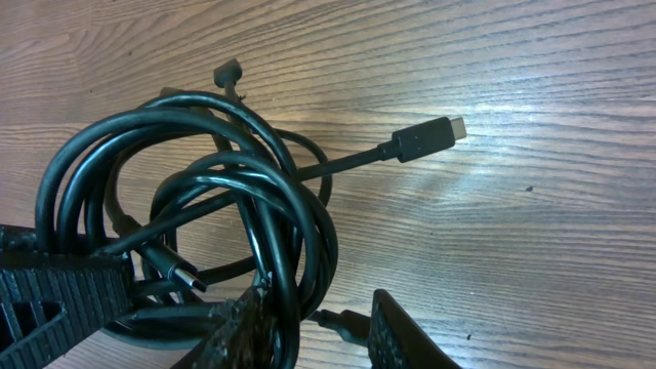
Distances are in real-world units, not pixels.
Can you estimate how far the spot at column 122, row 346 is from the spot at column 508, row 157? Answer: Approximately 47.5 centimeters.
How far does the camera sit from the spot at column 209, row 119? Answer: Approximately 9.3 centimeters.
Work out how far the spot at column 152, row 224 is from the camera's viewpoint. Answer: Approximately 9.8 centimeters.
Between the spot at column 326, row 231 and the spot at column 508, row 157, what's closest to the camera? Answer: The spot at column 326, row 231.
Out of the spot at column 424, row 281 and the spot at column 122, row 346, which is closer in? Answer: The spot at column 424, row 281.
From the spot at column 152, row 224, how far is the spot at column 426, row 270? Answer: Approximately 22.0 centimeters.
